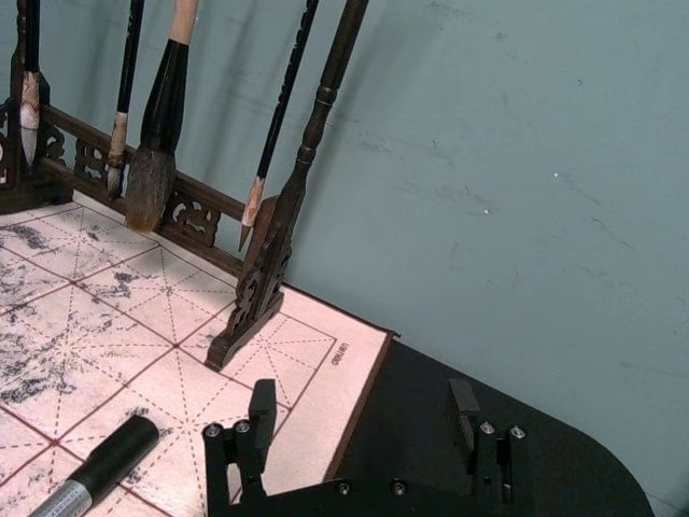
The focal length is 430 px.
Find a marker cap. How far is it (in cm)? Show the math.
Location: (98, 474)
Edge pixels: (102, 442), (129, 470)
Span in pixels = √((129 − 102)² + (470 − 442)²) = 39 px
Actual span ≈ 2.0 cm
Distance from the camera = focal length × actual span ÷ span in pixels = 430 × 2.0 ÷ 39 = 22.1 cm
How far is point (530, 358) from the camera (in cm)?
40.7
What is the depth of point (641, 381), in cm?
38.8
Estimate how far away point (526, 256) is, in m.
0.377
